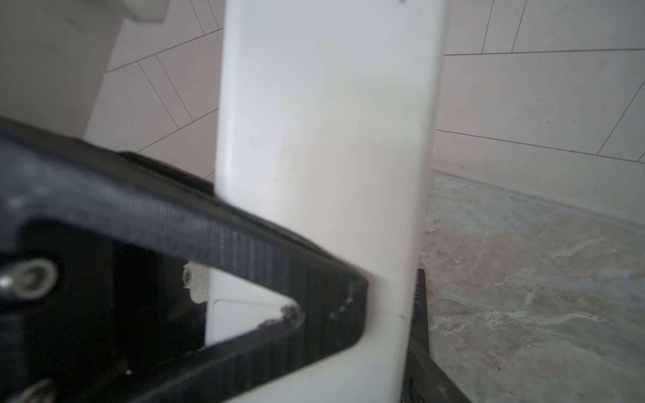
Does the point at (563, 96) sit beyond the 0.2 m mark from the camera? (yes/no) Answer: Yes
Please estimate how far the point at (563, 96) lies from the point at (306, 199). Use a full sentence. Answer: Going straight from the point at (563, 96) to the point at (306, 199) covers 0.473 m.
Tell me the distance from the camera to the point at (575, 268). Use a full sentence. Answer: The point at (575, 268) has a depth from the camera of 0.319 m.
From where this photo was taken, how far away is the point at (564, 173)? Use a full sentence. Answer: The photo places the point at (564, 173) at a depth of 0.393 m.
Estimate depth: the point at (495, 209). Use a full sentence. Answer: The scene depth at the point at (495, 209) is 0.410 m.
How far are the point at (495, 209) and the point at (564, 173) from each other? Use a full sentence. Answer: The real-world distance between the point at (495, 209) and the point at (564, 173) is approximately 0.108 m.
